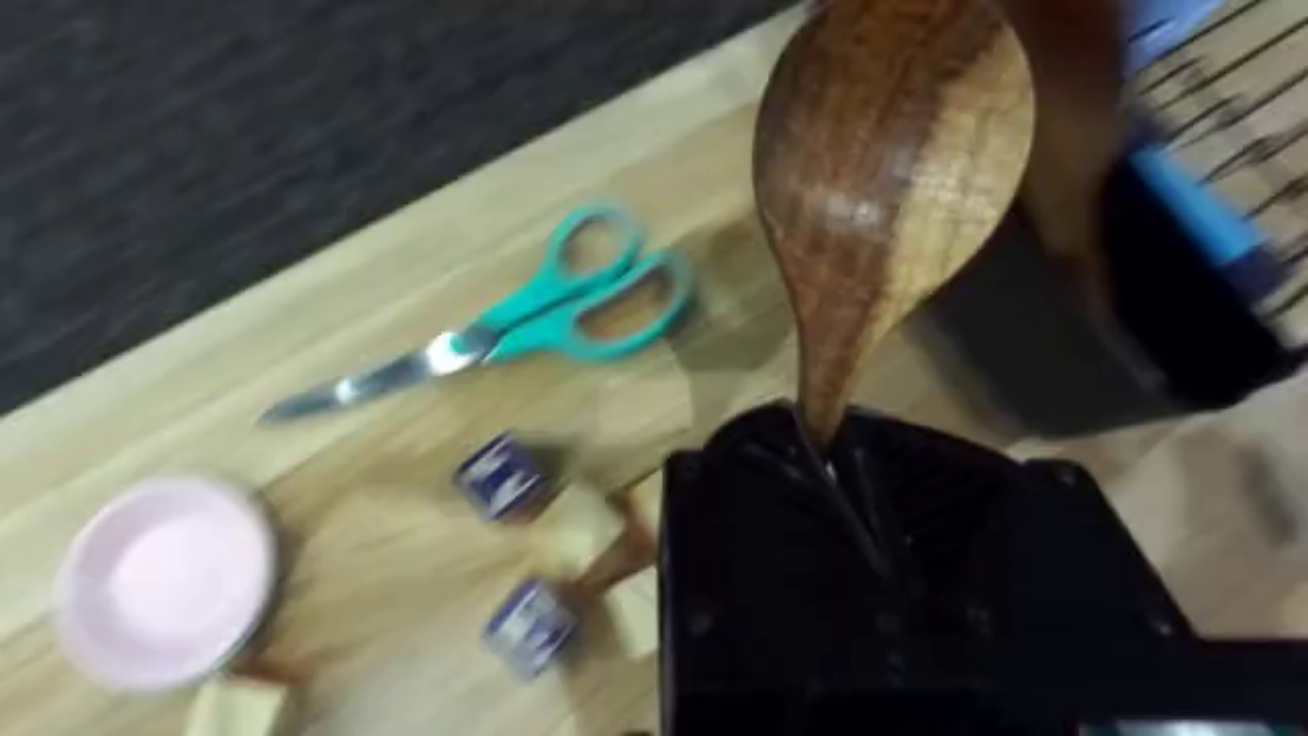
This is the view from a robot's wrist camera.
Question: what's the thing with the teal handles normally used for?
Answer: it's used for cutting things like paper or packaging.

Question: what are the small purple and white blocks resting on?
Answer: a light wooden surface

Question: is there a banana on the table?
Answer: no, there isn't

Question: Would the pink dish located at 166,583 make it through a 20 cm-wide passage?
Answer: Yes.

